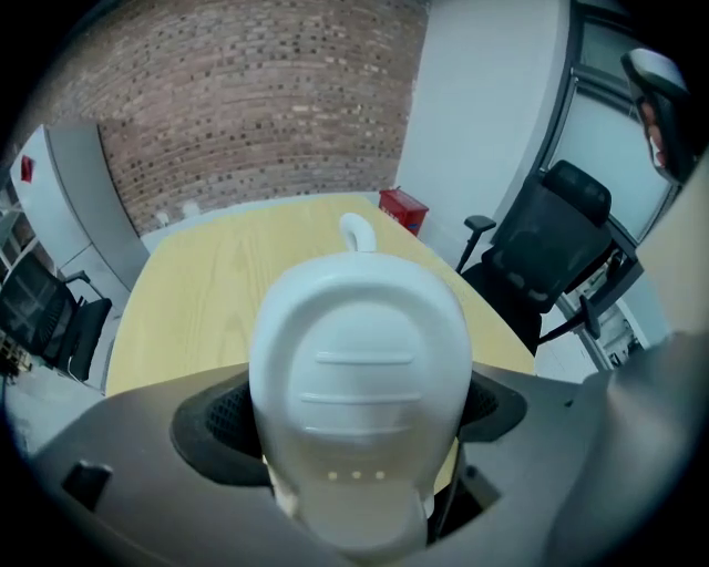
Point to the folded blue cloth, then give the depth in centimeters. This image doesn't seem to have a folded blue cloth in it.
